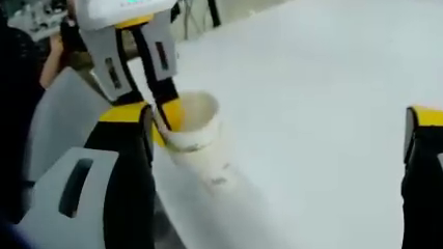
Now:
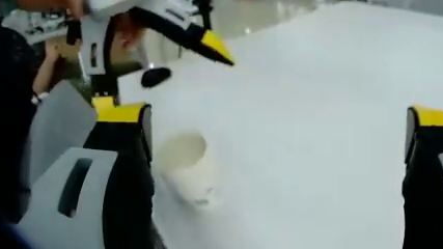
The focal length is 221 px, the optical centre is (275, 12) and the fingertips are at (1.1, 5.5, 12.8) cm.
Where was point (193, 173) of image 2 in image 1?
[207, 151]
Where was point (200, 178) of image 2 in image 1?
[215, 156]
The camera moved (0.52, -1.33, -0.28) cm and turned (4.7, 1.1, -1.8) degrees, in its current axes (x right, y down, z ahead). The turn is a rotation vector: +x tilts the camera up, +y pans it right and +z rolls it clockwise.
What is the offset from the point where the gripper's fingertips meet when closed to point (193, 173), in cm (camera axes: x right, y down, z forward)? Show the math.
Match in image 1: (207, 151)
Lens distortion: too large to triangulate
Depth ≈ 15.8 cm
Right of the camera ≈ -7.9 cm
Down from the camera ≈ 15.5 cm
From the fingertips = (right, down, depth) − fingertips = (-7.9, 15.5, 15.8) − (1.1, 5.5, 12.8) = (-9.0, 10.0, 3.0) cm
Would the fingertips close on that exact spot? no
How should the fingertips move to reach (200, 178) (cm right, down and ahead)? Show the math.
Match in image 1: (215, 156)
Lens distortion: too large to triangulate
Depth ≈ 16.0 cm
Right of the camera ≈ -7.4 cm
Down from the camera ≈ 16.2 cm
From the fingertips = (right, down, depth) − fingertips = (-7.4, 16.2, 16.0) − (1.1, 5.5, 12.8) = (-8.5, 10.7, 3.2) cm
Would the fingertips close on that exact spot? no
